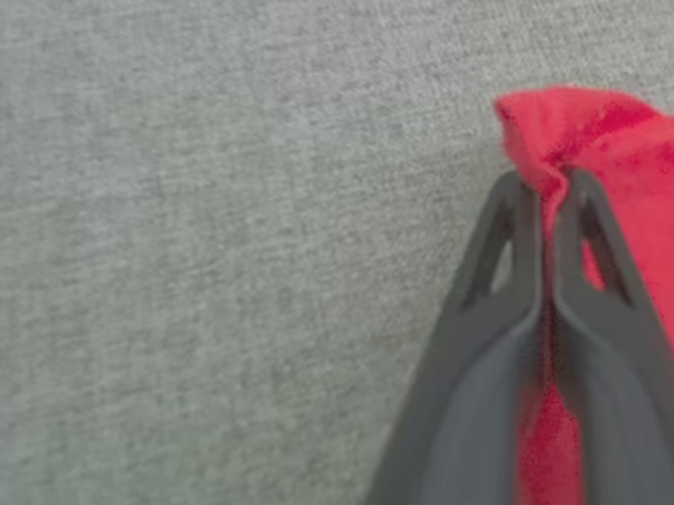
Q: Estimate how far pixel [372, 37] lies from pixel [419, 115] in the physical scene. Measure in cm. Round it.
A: 2cm.
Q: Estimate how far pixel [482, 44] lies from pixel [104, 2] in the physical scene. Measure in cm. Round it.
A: 7cm.
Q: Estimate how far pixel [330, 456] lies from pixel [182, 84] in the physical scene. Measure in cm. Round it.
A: 7cm.
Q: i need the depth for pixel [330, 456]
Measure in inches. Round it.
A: 5in.
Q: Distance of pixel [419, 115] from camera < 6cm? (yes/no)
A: No.
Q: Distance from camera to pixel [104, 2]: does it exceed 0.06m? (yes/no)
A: Yes.
